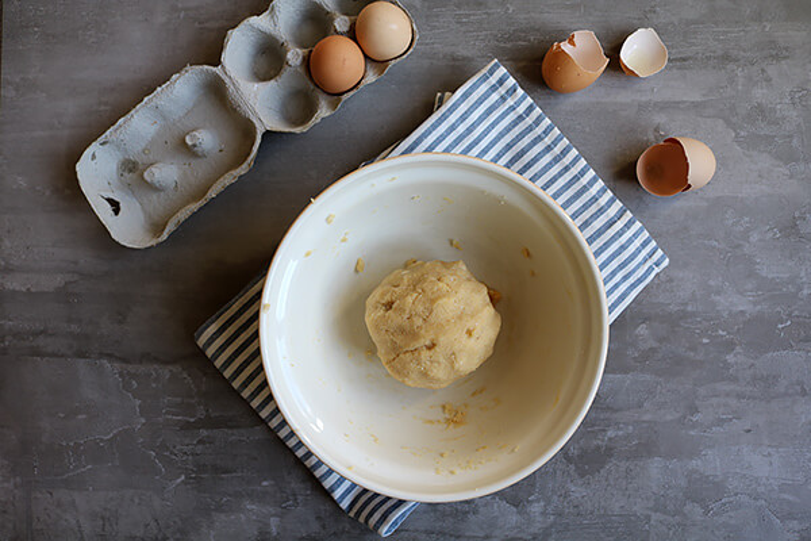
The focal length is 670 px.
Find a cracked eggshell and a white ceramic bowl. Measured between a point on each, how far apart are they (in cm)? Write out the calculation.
Cracked eggshell: pixel (675, 167), depth ≈ 56.5 cm
White ceramic bowl: pixel (495, 392), depth ≈ 52.3 cm
Gap in the image plane ≈ 24.2 cm
Depth gap = 56.5 - 52.3 = 4.2 cm
Distance = sqrt(gap in the image plane^2 + depth gap^2) = sqrt(24.2^2 + 4.2^2) = 24.6 cm
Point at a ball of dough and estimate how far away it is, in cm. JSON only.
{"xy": [431, 323], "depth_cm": 48.5}
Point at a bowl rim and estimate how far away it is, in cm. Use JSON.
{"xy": [591, 276], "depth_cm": 46.1}
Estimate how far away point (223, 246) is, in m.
0.579
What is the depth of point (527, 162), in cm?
55.6
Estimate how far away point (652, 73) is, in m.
0.579
